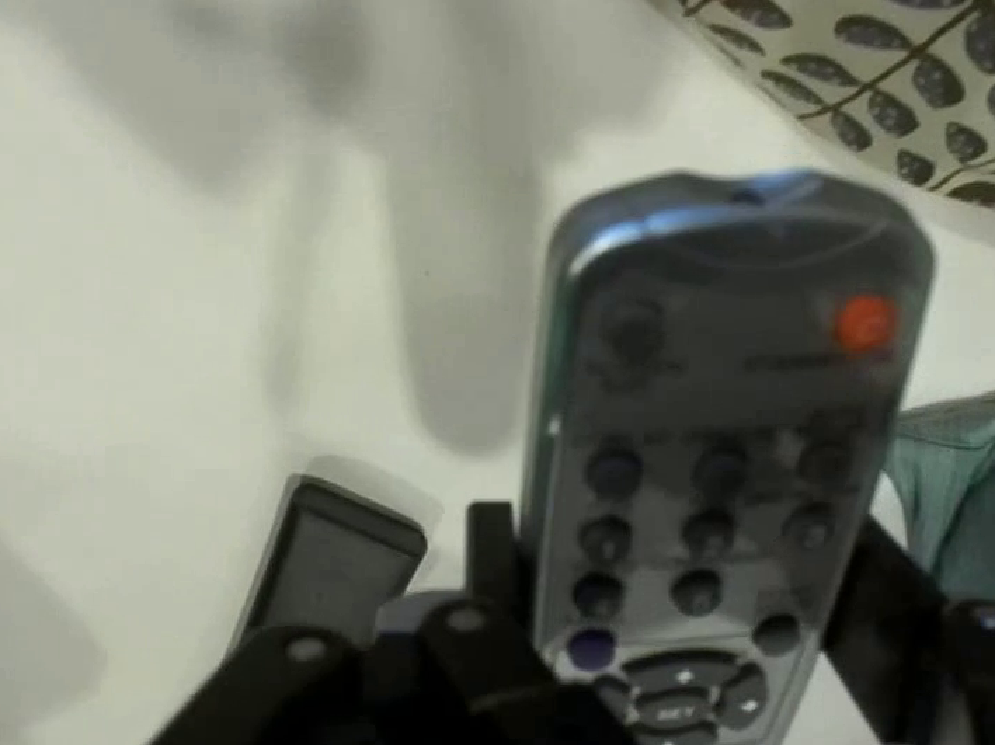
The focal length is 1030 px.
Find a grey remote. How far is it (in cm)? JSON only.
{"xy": [736, 305], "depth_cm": 12.0}
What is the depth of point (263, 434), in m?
0.378
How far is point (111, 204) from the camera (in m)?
0.352
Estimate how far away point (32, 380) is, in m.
0.377
